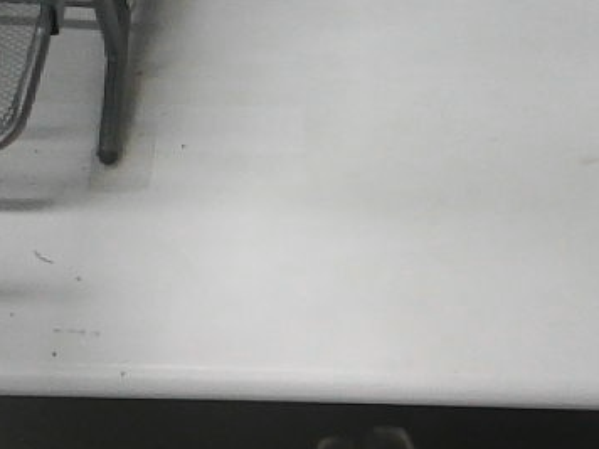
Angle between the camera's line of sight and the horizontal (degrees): 60°
